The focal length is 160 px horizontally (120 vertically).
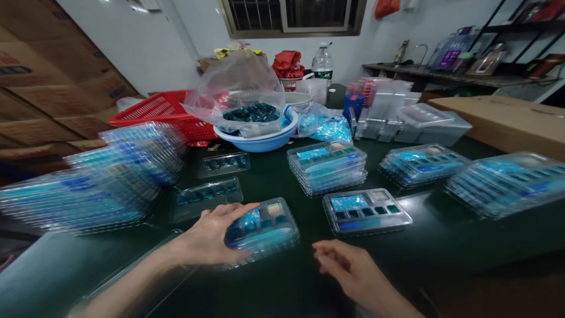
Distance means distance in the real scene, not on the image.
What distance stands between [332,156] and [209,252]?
291mm

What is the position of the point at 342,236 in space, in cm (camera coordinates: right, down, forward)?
(11.4, 19.4, 29.2)

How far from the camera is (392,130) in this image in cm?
47.6

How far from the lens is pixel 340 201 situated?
1.150 ft

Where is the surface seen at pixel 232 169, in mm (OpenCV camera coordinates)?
(-163, 43, 555)

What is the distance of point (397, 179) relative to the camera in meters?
0.368

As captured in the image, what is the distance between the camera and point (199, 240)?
236 millimetres

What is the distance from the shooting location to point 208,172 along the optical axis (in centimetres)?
54.9

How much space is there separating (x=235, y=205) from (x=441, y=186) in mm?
471

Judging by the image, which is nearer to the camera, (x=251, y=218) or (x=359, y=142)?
(x=251, y=218)

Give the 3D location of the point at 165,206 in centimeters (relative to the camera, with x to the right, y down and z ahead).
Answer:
(-29.3, 15.8, 44.5)

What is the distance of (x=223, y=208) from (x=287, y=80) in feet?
4.065

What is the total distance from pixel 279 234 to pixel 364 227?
15.9 cm

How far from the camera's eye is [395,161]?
371 millimetres

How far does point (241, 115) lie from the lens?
20.06 inches

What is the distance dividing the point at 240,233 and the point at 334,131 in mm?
480

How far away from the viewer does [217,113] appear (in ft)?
1.372

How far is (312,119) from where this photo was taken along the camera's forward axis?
58.1cm

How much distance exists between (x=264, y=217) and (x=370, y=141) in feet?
1.729
